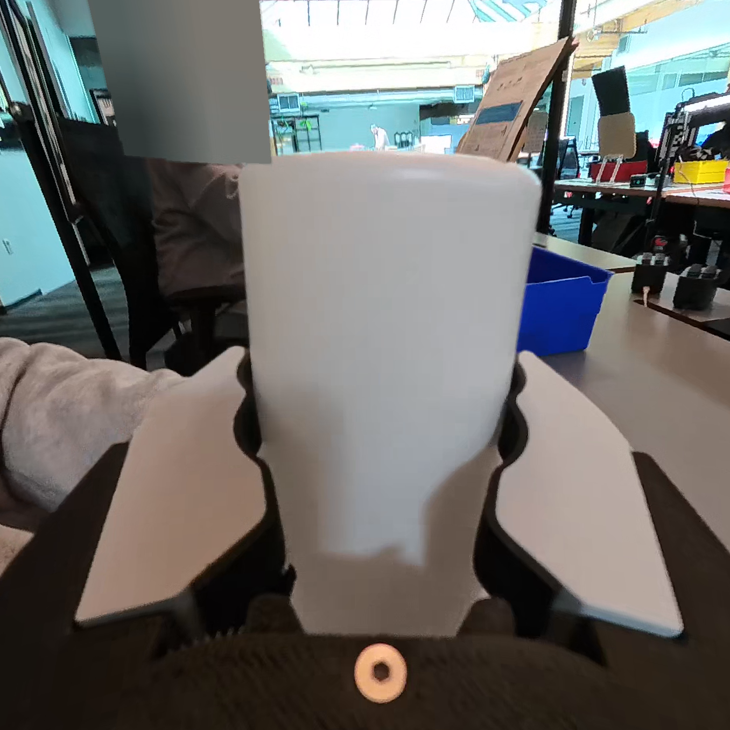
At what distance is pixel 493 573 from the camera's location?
7.3 cm

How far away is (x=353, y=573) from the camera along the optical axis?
116 millimetres

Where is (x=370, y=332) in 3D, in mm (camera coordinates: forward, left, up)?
(91, -2, 7)

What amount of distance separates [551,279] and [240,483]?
0.64 meters

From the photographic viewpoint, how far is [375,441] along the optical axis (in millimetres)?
101

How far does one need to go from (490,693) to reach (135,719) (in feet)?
0.13

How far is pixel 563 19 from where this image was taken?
141.1 cm

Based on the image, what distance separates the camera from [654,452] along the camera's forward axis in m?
0.36

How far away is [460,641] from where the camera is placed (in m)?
0.05

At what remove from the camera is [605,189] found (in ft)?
7.87

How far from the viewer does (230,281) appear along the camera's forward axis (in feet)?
3.65

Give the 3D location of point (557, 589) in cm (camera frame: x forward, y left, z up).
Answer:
(6.2, -2.9, -3.3)

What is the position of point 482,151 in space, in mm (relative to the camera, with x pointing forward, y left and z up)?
(1310, -361, 648)

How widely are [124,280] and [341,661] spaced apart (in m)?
1.24

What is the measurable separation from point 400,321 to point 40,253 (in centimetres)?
519.7

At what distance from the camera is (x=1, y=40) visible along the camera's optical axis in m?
4.07
